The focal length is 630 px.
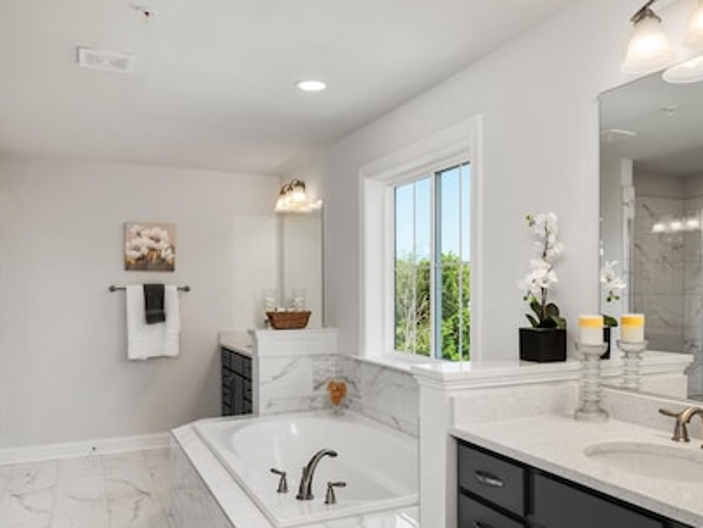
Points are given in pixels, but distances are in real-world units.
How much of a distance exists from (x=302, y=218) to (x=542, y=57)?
2.89 m

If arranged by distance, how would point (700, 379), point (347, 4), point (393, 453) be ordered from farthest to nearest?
point (393, 453) → point (347, 4) → point (700, 379)

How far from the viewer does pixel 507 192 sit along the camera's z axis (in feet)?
9.02

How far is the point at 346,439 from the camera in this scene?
375 centimetres

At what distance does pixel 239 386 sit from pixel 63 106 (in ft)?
7.47

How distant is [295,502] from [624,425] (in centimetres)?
129

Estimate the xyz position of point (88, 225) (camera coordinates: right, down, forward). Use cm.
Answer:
(-208, -30, 514)

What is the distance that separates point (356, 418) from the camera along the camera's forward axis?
394 centimetres

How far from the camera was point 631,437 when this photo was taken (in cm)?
193

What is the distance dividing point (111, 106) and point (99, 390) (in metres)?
2.46

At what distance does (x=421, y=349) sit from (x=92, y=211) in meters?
2.99

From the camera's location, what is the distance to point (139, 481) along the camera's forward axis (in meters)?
4.35

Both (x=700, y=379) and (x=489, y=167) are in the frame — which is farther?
(x=489, y=167)

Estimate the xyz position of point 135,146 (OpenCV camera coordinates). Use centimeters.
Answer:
(-155, -84, 469)

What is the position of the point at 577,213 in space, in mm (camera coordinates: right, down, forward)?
(855, -190, 2376)

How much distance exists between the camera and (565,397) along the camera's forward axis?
2.27 metres

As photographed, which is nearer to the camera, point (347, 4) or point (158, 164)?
point (347, 4)

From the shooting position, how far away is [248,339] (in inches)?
207

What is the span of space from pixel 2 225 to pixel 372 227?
2893mm

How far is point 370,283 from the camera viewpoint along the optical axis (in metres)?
4.08

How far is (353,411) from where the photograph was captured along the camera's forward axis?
162 inches

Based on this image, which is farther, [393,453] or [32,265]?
[32,265]

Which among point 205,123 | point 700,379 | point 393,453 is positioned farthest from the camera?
point 205,123
